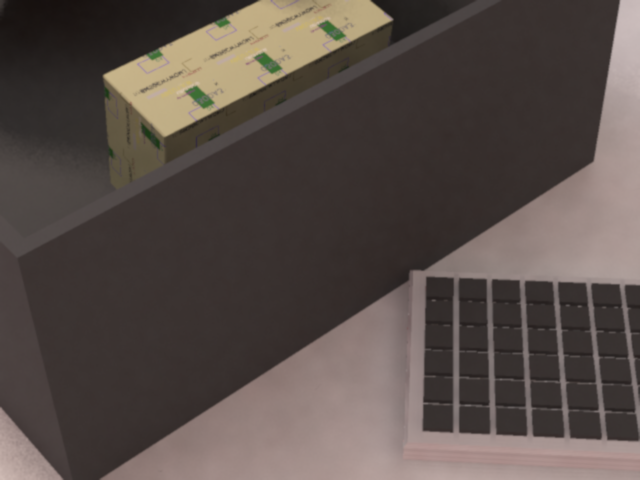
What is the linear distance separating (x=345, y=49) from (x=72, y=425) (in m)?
0.294

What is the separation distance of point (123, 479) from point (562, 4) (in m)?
0.354

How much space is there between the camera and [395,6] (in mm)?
930

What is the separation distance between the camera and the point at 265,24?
2.621 feet

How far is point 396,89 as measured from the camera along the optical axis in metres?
0.669

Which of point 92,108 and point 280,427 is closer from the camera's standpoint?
point 280,427

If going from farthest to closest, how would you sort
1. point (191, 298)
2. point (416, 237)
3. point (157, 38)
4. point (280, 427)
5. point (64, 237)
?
point (157, 38) → point (416, 237) → point (280, 427) → point (191, 298) → point (64, 237)

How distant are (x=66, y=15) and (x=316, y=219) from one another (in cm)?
39.0

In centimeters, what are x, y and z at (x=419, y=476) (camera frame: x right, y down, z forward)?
(5.1, 12.2, 67.5)

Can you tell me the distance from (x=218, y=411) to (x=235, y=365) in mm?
27

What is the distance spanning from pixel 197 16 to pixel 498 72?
32.9cm

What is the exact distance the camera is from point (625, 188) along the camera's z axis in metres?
0.835

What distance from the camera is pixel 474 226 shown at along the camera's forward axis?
2.611 ft

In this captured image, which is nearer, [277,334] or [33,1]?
[277,334]

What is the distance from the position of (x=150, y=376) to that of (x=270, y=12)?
0.859ft

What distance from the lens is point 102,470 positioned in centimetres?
67.5

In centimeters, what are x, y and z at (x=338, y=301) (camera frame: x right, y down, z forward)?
(1.0, 3.5, 73.9)

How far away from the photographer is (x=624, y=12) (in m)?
0.979

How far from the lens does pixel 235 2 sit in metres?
0.993

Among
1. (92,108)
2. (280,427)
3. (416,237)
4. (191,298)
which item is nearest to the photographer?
(191,298)

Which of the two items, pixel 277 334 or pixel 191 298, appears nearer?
pixel 191 298

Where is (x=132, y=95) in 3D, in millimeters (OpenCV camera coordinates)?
(-108, -83, 750)

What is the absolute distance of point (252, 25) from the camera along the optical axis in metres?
0.797
